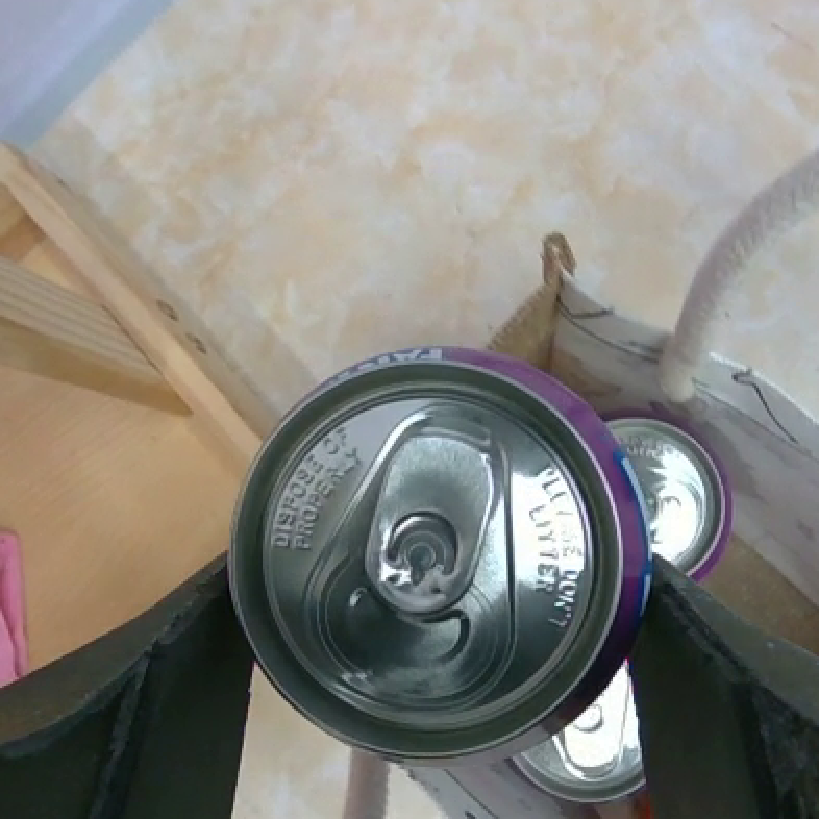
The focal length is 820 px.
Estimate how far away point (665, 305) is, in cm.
37.0
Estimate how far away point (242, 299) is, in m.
0.400
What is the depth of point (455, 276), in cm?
38.5
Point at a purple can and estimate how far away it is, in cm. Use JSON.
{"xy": [440, 561], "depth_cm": 11.7}
